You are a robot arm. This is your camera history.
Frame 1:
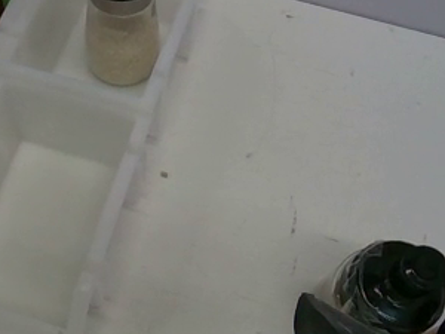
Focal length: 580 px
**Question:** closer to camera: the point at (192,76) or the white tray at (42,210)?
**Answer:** The white tray at (42,210).

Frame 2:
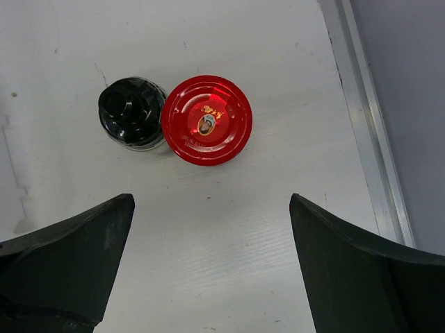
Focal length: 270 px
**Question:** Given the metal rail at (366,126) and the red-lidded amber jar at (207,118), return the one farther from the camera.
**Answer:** The metal rail.

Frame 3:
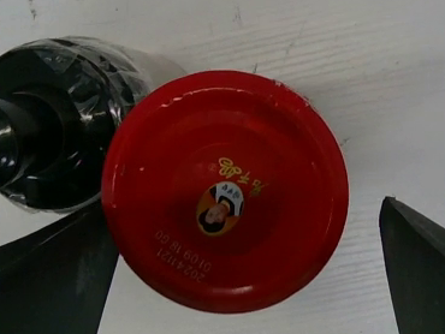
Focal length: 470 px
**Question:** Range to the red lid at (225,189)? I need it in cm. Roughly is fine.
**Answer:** About 12 cm.

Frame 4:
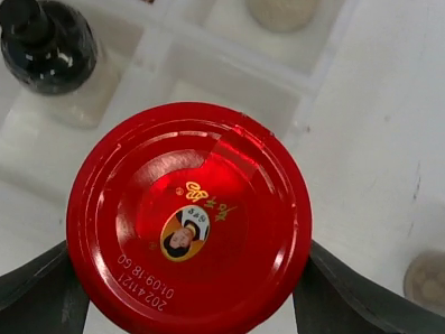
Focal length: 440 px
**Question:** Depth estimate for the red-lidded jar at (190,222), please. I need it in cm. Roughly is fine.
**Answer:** About 12 cm.

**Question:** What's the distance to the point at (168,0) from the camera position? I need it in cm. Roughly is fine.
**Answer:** About 32 cm.

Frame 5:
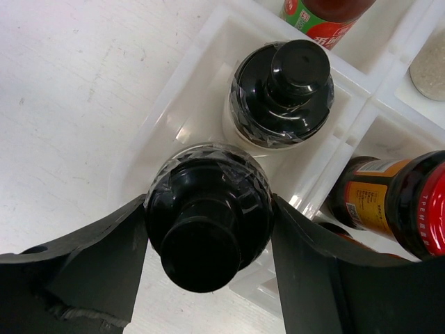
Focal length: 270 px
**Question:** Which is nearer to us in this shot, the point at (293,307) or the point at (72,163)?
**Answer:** The point at (293,307).

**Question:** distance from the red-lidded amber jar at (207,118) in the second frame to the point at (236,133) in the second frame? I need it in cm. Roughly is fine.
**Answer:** About 2 cm.

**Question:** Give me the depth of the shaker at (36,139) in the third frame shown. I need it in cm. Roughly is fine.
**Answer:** About 13 cm.

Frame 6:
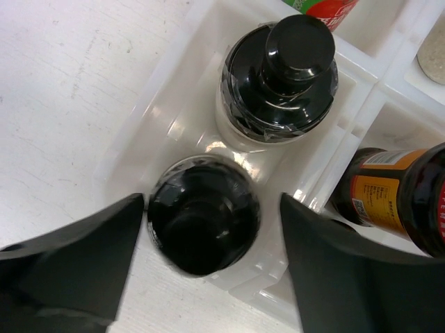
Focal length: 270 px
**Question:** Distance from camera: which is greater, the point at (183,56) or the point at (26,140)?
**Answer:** The point at (26,140).

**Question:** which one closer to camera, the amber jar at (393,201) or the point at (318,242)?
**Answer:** The point at (318,242).

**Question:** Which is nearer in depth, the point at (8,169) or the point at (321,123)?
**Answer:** The point at (321,123).

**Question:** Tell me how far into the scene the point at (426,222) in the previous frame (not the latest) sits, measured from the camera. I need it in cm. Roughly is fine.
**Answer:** About 13 cm.

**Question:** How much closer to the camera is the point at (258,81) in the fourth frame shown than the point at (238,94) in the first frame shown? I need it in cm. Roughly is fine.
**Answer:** 21 cm.

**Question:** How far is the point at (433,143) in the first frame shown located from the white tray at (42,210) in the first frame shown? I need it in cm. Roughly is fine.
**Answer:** About 34 cm.

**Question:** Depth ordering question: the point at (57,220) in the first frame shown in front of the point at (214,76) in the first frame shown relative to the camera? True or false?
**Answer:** True.

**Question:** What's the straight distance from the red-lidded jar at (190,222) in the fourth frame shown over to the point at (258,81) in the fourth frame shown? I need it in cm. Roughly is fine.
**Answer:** About 22 cm.

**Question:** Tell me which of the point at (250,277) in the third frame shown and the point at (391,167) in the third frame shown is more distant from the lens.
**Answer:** The point at (391,167) in the third frame shown.

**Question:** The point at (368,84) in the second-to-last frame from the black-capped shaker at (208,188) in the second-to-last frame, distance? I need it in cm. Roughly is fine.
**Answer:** About 14 cm.

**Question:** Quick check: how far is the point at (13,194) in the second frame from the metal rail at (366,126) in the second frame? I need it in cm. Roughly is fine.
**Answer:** About 45 cm.

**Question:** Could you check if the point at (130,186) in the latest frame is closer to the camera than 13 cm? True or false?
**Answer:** False.

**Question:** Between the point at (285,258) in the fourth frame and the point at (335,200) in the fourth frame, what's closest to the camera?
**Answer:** The point at (285,258) in the fourth frame.

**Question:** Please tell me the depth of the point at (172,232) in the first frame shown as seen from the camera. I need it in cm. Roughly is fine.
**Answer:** About 46 cm.

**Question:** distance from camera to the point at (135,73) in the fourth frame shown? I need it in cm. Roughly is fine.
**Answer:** About 31 cm.

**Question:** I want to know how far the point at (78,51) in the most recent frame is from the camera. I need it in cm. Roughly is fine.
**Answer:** About 24 cm.

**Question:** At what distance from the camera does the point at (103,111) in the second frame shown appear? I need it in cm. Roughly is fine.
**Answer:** About 19 cm.

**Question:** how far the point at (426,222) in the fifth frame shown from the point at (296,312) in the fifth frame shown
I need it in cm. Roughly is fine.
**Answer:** About 8 cm.

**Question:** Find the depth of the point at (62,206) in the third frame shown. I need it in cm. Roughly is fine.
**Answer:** About 16 cm.

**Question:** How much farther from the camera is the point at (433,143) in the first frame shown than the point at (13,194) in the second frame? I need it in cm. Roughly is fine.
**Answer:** 20 cm.

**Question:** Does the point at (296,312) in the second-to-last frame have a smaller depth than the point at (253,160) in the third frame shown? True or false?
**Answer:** True.

